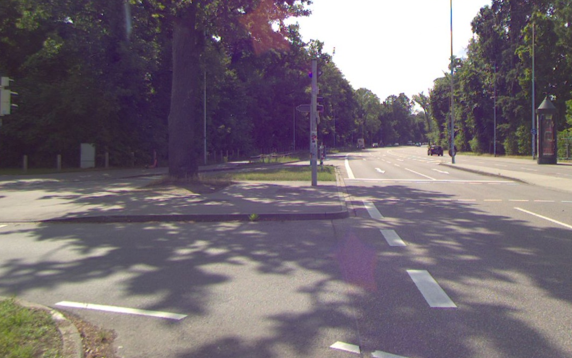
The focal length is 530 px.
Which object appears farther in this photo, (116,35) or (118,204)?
(116,35)

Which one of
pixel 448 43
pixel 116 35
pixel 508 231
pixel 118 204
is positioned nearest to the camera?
pixel 508 231

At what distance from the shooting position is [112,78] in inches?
1144

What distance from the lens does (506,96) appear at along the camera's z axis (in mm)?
62232

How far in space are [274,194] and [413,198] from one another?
3617 millimetres

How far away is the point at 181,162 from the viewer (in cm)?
1890

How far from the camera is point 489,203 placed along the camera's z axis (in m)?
12.1

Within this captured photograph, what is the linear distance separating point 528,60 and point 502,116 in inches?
345

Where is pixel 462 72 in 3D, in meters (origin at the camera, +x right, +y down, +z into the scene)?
(25.79, -14.95, 74.39)

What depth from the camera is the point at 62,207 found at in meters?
12.4

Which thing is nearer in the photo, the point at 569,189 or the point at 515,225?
the point at 515,225

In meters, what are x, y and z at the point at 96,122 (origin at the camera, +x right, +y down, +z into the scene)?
(-11.35, -3.30, 32.73)

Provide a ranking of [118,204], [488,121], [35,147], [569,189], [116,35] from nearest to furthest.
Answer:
[118,204]
[569,189]
[116,35]
[35,147]
[488,121]

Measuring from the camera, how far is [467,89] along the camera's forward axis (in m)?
76.9

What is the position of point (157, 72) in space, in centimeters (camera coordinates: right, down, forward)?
(-783, -627, 3253)

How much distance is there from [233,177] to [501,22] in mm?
63284

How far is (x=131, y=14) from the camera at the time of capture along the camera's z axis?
98.4 ft

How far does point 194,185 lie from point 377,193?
19.3ft

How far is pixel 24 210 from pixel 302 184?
8.04 m

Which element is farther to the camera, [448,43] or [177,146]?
[448,43]

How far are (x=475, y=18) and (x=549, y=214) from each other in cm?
6586

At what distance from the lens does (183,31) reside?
18534mm

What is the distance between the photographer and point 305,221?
1002 cm
